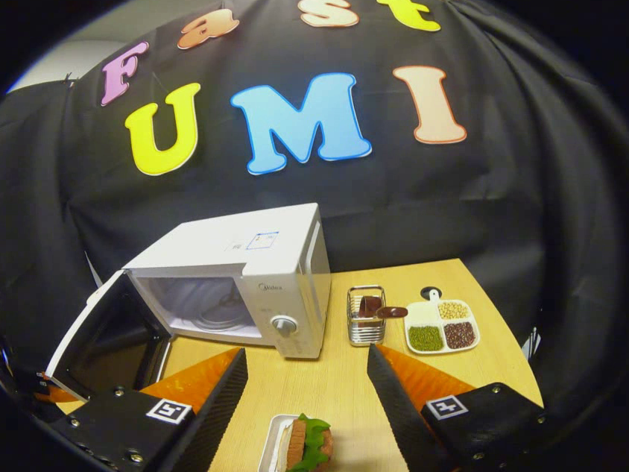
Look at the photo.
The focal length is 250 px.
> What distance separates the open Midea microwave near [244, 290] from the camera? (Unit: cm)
32.4 cm
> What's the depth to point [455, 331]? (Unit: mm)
363 mm
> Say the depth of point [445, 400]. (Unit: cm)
6.0 cm
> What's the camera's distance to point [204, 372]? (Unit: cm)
9.5 cm
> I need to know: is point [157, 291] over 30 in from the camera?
no
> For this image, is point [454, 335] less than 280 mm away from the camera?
no
